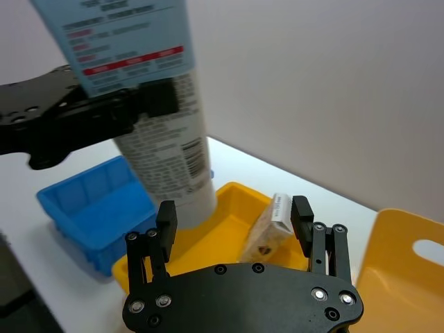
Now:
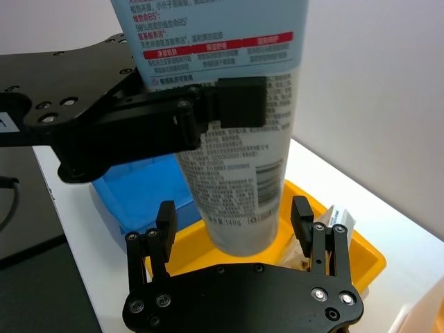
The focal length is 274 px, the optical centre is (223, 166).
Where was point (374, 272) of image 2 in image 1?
hidden
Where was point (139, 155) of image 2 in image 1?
[91, 141]
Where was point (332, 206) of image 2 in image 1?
[275, 194]
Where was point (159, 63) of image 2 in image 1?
[96, 77]
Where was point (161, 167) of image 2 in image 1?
[119, 194]
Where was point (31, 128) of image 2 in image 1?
[7, 127]
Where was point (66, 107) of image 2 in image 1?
[30, 112]
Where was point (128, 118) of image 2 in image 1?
[79, 114]
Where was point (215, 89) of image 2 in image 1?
[138, 90]
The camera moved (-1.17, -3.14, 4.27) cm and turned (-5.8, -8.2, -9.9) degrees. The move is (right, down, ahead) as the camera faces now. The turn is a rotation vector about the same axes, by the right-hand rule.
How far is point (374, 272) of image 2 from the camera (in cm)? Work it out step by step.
In image 1: hidden, so can't triangulate
Depth by eye ~ 31.4 cm
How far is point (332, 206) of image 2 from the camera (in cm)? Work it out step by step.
In image 1: (275, 194)
Lens distortion: small
Corrected for the turn = (275, 194) rotated by (5.8, 8.2, 9.9) degrees = (313, 179)
Shift in y = 179 - 206 = -27 px
Pixels from centre = 179 - 166 = 13 px
Depth = (focal length * move down - pixels from centre * move ahead) / shift = (274 * (-3.14) - 13 * 4.27) / (-27) = (-860.36 - 55.51) / (-27) = -915.87 / (-27) = 33.9 cm
